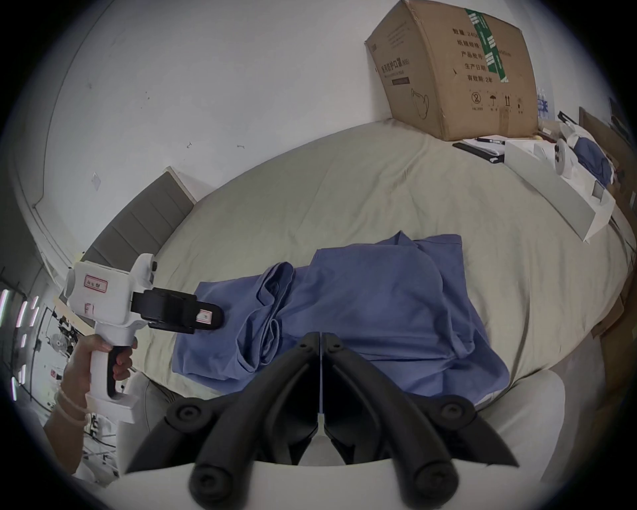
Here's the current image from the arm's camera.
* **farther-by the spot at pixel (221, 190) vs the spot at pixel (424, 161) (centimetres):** 65
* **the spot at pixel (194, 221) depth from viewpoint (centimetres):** 82
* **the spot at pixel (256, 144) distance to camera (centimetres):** 100
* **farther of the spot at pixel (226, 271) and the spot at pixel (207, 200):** spot at pixel (207, 200)
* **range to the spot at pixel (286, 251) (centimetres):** 34
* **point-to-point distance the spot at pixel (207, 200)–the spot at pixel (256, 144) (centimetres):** 47
